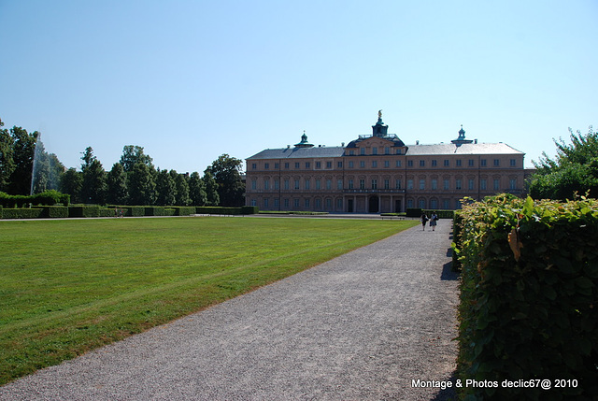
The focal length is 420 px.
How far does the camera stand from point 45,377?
457cm

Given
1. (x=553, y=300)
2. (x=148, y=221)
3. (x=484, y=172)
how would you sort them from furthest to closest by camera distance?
(x=484, y=172)
(x=148, y=221)
(x=553, y=300)

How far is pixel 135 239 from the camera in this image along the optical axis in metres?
21.8

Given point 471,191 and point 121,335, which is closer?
point 121,335

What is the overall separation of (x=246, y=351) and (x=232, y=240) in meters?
16.8

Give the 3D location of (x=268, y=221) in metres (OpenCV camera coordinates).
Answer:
(-3.32, 2.25, 45.69)

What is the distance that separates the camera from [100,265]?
41.9ft

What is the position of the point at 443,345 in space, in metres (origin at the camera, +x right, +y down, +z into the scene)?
(1.97, 1.98, 5.71)

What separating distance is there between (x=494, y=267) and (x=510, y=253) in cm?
14

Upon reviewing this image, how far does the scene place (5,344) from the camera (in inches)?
217

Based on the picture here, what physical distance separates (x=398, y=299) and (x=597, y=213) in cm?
584

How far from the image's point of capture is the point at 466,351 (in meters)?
3.61

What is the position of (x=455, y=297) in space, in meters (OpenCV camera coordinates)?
(3.22, 2.00, 8.61)

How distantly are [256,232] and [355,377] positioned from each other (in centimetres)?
2393

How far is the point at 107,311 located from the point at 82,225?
98.2 ft

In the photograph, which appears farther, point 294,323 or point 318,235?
point 318,235

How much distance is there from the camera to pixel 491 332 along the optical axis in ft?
9.75

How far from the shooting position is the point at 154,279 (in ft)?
34.8

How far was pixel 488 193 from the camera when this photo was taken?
76.1 metres

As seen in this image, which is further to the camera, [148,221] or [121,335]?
[148,221]

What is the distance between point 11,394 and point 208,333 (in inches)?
98.2

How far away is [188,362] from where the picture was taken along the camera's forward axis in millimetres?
4996

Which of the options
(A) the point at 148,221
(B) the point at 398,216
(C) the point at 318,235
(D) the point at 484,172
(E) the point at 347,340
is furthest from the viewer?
(D) the point at 484,172
